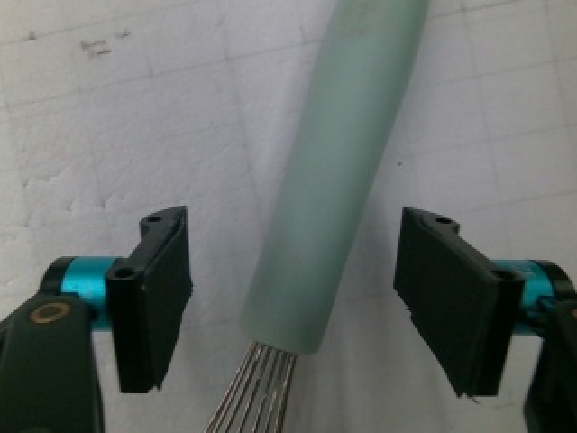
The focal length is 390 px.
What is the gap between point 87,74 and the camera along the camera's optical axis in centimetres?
11.9

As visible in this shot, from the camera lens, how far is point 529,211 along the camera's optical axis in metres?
0.126

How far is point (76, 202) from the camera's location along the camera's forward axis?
12.0 cm

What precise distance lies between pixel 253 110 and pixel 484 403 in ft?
0.384

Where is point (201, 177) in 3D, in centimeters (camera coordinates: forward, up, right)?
(12.2, 1.2, -2.8)

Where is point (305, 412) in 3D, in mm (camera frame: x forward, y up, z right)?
(126, -63, 5)

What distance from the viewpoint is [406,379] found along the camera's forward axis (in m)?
0.127

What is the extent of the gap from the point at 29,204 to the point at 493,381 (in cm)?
13.3

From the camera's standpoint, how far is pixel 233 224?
0.123m

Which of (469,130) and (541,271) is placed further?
(469,130)

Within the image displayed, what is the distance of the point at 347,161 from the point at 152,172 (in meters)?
0.061

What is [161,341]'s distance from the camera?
75mm

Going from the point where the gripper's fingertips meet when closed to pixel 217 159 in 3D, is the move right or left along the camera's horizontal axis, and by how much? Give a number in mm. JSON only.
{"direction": "left", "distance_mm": 23}

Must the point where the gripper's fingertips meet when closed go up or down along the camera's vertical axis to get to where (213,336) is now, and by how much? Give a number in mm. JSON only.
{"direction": "down", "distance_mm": 31}

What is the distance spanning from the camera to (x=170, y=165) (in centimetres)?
12.1

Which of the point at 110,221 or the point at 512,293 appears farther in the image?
the point at 110,221

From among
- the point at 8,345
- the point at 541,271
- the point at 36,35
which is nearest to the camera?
the point at 8,345

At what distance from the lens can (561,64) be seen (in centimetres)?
12.5

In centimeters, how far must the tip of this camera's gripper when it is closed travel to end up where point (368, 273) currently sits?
2.9

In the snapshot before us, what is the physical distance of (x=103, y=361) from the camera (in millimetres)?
107

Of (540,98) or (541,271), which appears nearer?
(541,271)

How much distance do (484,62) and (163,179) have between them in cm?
10.5

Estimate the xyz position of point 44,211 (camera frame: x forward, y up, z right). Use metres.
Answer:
(0.120, 0.001, -0.079)

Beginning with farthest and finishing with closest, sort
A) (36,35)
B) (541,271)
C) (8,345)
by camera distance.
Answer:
(36,35) > (541,271) > (8,345)

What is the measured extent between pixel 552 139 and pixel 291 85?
0.082 m

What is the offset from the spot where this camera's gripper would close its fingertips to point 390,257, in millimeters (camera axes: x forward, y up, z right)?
(11, -5, 31)
